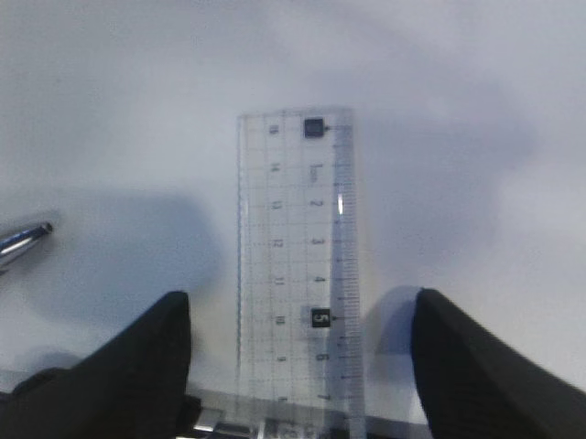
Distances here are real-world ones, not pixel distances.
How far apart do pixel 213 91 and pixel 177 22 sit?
19 mm

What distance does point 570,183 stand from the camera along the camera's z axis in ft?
0.382

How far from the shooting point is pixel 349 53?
11.4cm

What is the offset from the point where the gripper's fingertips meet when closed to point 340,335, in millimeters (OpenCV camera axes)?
(10, 4, 1)

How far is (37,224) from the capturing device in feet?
0.390

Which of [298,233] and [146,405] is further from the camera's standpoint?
[298,233]

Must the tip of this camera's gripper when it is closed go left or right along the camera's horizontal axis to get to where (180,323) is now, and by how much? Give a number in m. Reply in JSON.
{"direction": "left", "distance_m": 0.029}

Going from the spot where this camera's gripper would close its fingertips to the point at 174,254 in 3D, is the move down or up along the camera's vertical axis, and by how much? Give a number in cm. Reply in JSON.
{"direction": "up", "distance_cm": 1.8}

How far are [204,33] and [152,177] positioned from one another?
39 millimetres

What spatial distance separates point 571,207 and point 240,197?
0.282 ft

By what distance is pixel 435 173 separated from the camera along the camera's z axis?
117mm

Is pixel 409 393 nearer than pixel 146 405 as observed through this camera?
No

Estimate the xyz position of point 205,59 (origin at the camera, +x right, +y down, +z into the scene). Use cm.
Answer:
(-2.3, -3.7, 11.5)

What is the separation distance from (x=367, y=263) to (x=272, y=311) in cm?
2.9

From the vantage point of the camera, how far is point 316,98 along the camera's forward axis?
4.55 inches

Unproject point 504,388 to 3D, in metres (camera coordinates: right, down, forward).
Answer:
(0.035, 0.031, 0.075)

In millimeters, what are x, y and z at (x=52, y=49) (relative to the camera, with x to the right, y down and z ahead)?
(-62, -39, 116)

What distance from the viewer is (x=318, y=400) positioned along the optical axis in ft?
0.405

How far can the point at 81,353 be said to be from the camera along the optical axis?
124mm

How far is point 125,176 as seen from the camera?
0.391ft

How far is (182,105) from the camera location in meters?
0.117

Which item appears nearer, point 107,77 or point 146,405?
point 146,405

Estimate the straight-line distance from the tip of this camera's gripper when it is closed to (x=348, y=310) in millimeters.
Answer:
13

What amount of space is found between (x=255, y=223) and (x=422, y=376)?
0.057 m

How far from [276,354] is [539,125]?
0.091 meters
